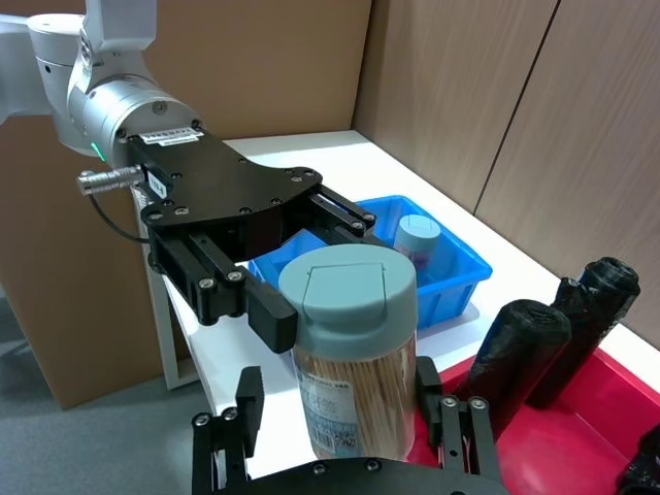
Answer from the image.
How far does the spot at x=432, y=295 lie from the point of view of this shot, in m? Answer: The depth is 0.414 metres.
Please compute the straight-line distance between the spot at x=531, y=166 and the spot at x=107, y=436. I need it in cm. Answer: Around 105.2 centimetres.
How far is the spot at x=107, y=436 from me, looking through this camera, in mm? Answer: The spot at x=107, y=436 sits about 947 millimetres away.
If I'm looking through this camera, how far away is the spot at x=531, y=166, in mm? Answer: Around 583 millimetres.
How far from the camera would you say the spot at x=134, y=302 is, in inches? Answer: The depth is 35.5 inches.
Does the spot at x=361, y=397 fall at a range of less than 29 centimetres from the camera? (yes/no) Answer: Yes
